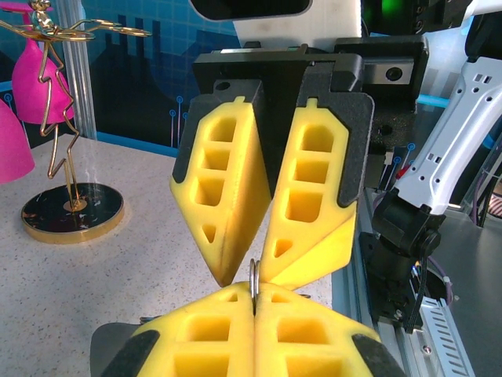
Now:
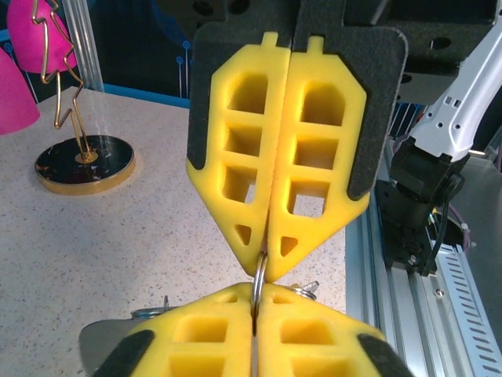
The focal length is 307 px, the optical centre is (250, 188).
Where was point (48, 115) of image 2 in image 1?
[39, 162]
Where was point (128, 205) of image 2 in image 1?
[114, 255]
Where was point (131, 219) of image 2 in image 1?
[116, 270]
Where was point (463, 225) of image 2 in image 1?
[445, 278]
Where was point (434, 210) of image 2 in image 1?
[417, 263]
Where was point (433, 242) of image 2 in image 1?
[416, 295]
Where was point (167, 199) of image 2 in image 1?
[154, 250]
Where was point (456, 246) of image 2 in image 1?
[440, 299]
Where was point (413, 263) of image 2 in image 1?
[399, 318]
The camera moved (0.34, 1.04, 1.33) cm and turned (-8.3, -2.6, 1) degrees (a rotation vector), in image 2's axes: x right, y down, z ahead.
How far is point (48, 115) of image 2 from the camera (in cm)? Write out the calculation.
In image 1: (39, 162)
Lens distortion: small
With the camera's turn undone = (39, 162) rotated by (8.3, 2.6, -1) degrees = (54, 121)
Shift in x = 54 - 48 = 6 px, too small to triangulate
Depth ≈ 65.9 cm
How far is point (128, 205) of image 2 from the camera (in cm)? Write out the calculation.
In image 1: (114, 255)
Lens distortion: small
With the camera's turn undone = (114, 255) rotated by (8.3, 2.6, -1) degrees = (134, 211)
Shift in x = 134 - 128 = 6 px, too small to triangulate
Depth ≈ 46.9 cm
